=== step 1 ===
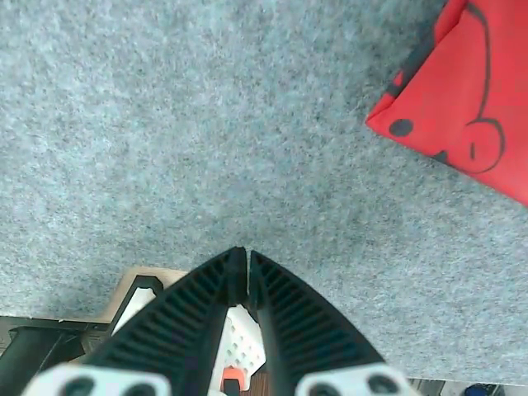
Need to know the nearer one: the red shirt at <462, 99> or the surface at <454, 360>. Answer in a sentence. I'd say the red shirt at <462, 99>.
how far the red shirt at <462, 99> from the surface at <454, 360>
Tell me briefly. approx 19.8 centimetres
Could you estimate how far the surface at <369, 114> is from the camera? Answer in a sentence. I'd say 17.3 centimetres.
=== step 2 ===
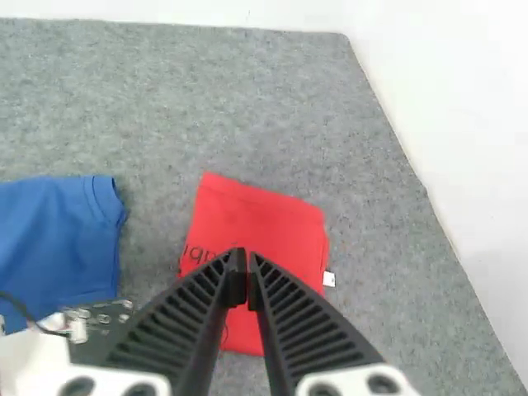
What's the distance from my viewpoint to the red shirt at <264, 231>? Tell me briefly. Close to 38.7 centimetres.
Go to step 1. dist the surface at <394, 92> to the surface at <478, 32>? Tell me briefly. About 3.7 centimetres apart.
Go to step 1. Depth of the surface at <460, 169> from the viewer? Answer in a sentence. It's 16.9 centimetres away.
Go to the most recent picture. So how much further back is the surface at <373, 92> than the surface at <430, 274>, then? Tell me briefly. Estimated 10.8 centimetres.
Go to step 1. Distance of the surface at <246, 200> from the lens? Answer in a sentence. That's 20.3 centimetres.
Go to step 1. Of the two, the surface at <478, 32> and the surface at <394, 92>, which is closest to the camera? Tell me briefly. The surface at <478, 32>, I think.
